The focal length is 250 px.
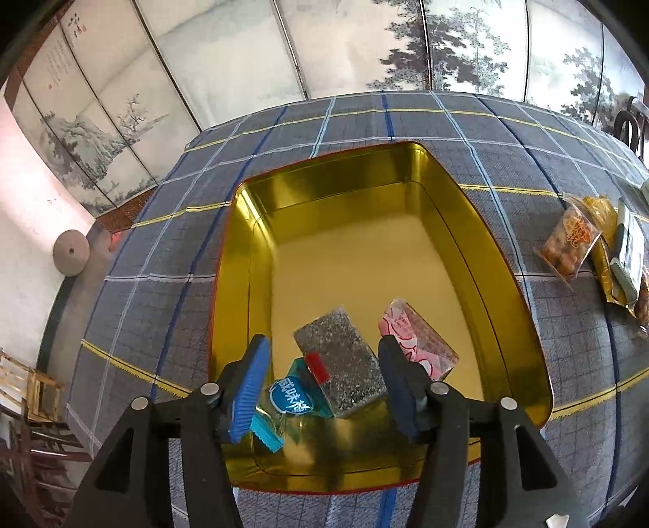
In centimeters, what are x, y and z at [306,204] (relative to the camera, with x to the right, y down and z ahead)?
(-1.8, -7.2, 24.2)

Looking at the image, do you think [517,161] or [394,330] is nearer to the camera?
[394,330]

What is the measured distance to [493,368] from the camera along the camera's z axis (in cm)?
12.8

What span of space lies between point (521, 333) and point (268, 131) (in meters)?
0.454

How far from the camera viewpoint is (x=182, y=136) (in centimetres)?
90.6

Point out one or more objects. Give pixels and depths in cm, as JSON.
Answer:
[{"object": "teal packet", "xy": [290, 400], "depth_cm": 12.5}, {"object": "gold tin", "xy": [497, 304], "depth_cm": 13.0}, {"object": "speckled bar", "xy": [345, 362], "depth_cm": 12.9}, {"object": "pink packet", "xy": [422, 341], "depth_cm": 12.0}]

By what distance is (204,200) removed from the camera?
0.306 m

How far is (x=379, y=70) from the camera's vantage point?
0.667 m

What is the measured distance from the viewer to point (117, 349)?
0.206m

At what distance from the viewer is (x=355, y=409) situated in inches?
4.64

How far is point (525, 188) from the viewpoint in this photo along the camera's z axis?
0.649ft

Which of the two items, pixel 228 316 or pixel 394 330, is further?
pixel 228 316

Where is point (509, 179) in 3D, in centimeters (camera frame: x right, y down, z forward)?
(21.0, -10.9, 20.9)

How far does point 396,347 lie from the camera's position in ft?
0.319

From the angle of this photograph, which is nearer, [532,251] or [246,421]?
[246,421]

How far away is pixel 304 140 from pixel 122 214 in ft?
5.839

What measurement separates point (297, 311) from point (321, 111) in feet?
1.265

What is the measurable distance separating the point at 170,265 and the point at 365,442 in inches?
10.33
